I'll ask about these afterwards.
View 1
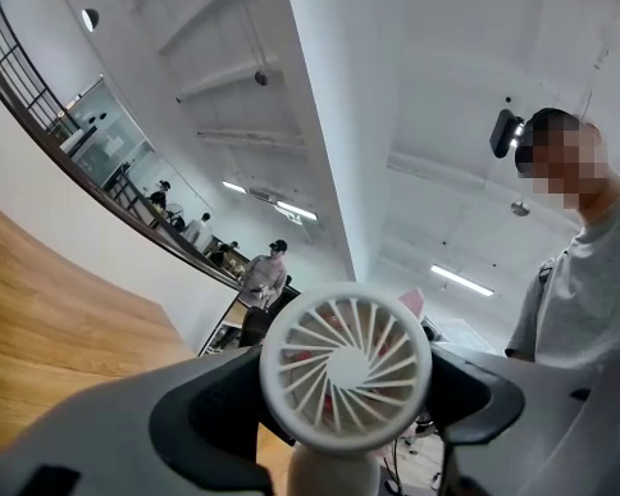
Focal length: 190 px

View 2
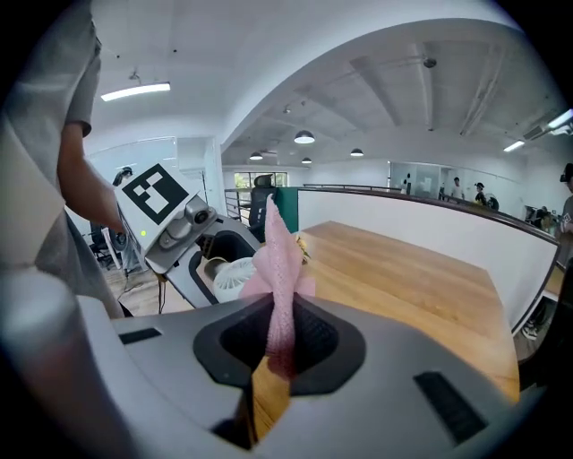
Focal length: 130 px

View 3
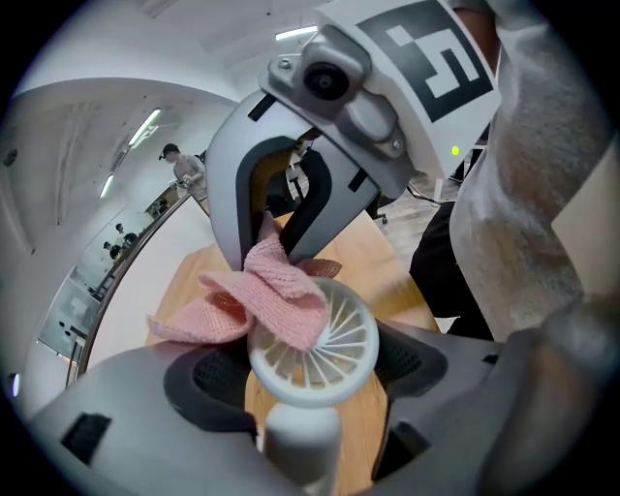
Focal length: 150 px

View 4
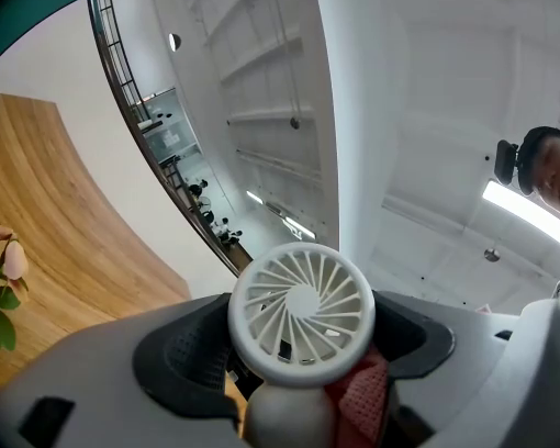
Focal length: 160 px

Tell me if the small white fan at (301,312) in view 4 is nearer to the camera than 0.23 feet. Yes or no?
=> no
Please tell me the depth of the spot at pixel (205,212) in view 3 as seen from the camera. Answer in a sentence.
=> It's roughly 3 feet from the lens.
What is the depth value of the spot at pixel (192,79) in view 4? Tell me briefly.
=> Somewhere near 12 feet.
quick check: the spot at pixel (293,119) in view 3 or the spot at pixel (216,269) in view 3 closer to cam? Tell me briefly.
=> Closer: the spot at pixel (293,119) in view 3
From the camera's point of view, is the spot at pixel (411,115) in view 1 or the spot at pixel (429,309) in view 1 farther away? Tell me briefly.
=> the spot at pixel (429,309) in view 1
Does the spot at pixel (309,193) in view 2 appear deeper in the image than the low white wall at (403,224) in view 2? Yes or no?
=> yes
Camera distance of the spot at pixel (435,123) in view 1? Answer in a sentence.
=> It's roughly 6 feet from the lens.
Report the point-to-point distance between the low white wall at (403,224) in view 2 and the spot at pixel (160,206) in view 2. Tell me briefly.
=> 3 feet
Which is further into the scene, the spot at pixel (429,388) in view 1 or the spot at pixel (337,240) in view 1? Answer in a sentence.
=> That's the spot at pixel (337,240) in view 1.
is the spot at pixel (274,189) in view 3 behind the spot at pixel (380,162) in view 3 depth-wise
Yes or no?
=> yes
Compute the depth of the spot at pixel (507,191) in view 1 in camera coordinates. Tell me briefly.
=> About 6 feet from the camera.
